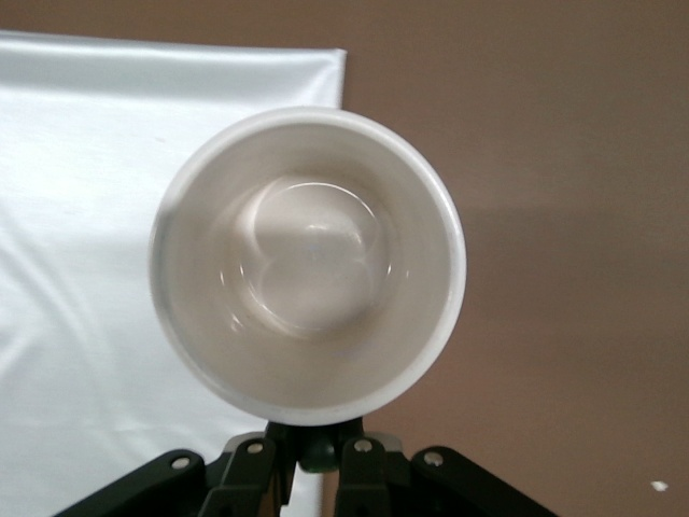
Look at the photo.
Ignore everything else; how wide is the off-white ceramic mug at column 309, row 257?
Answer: About 9.8 cm.
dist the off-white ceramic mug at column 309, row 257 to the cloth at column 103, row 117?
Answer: About 25.7 cm.
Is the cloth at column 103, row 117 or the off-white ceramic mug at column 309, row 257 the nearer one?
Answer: The off-white ceramic mug.
